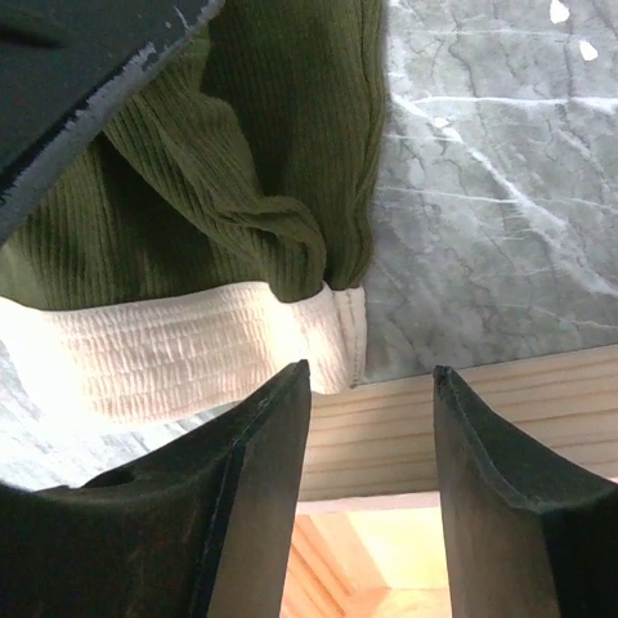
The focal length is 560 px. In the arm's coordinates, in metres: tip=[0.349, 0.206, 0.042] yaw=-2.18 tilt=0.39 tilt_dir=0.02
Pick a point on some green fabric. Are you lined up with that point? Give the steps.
Green fabric: pixel (210, 196)
Spot straight below the gripper: (395, 315)
Offset right in the picture ~ -0.042 m
Offset up in the picture ~ 0.045 m
Picture right, in the arm's axes = (cos(yaw), sin(yaw)) = (cos(-2.18), sin(-2.18)) = (-0.572, -0.820)
Picture up, in the arm's axes = (-sin(yaw), cos(yaw)) = (0.820, -0.572)
Move = offset right * picture right + offset up * picture up = -0.042 * (-0.572, -0.820) + 0.045 * (0.820, -0.572) = (0.061, 0.009) m
New position = tip + move = (0.349, 0.206) + (0.061, 0.009) = (0.410, 0.215) m
Distance to move = sqrt(0.061**2 + 0.009**2) = 0.062 m
Lined up (within 0.02 m)? 0.062 >= 0.02, so no
